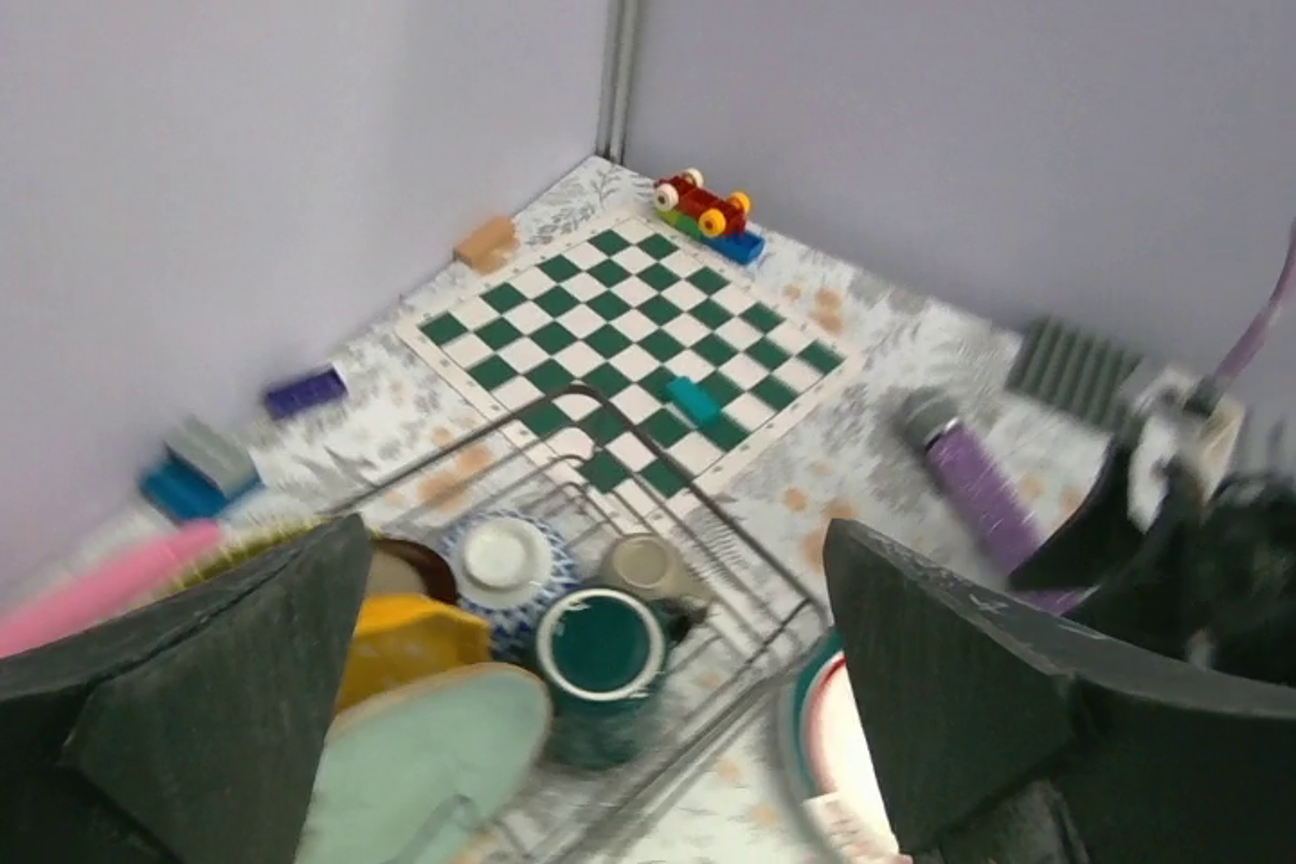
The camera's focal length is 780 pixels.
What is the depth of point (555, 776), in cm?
49.3
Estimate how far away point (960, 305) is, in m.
0.86
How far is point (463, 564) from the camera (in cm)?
50.1
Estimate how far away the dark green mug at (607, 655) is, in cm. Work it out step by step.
Physical size: about 11.3 cm
Endpoints: (571, 764), (629, 593)
Size in the image = sqrt((629 - 571)^2 + (764 - 593)^2) = 181 px
Distance = focal length * physical size / size in the image = 780 * 11.3 / 181 = 48.7 cm
